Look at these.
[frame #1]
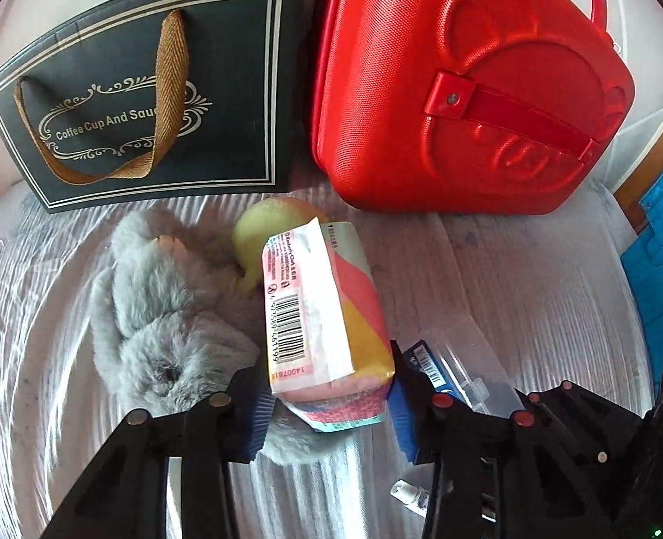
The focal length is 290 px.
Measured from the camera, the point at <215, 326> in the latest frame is 11.4 centimetres away.
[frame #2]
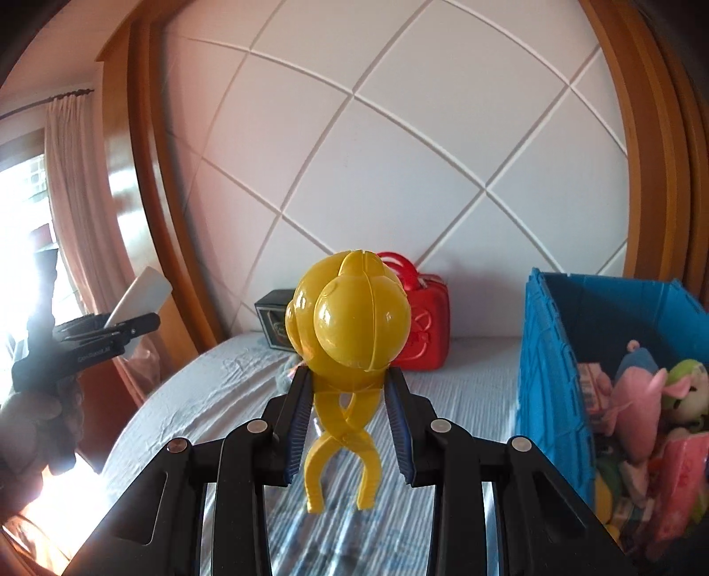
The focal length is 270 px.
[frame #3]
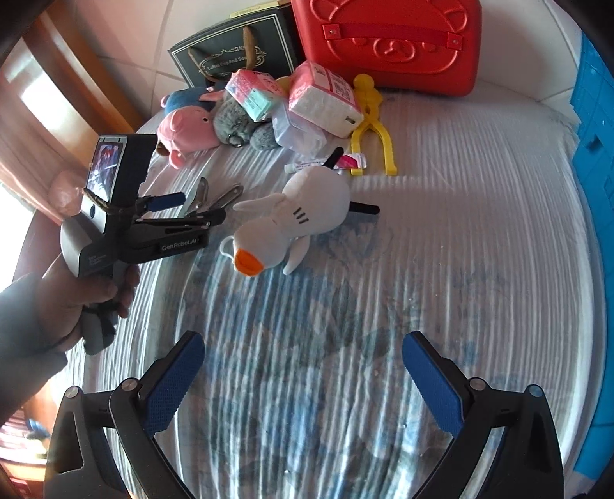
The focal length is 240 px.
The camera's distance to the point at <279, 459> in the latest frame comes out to 15.3 centimetres.
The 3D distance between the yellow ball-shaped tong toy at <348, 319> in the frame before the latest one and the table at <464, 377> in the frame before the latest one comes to 66.1 centimetres.
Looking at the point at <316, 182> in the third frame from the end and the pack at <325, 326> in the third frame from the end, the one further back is the point at <316, 182> in the third frame from the end.
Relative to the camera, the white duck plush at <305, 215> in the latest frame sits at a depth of 20.2 centimetres.
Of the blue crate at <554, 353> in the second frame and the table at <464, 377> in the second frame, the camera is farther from the table.
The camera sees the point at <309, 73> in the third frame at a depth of 25.3 centimetres.
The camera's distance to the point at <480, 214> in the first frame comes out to 26.5 centimetres.
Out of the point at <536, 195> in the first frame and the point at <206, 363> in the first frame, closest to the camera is the point at <206, 363> in the first frame.
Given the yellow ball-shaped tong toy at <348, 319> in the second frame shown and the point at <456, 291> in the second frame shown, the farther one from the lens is the point at <456, 291> in the second frame shown.
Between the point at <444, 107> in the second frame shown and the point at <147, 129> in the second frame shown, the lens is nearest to the point at <444, 107> in the second frame shown.
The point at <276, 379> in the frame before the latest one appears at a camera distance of 71.9 centimetres.
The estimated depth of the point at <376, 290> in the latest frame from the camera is 20.8 centimetres.
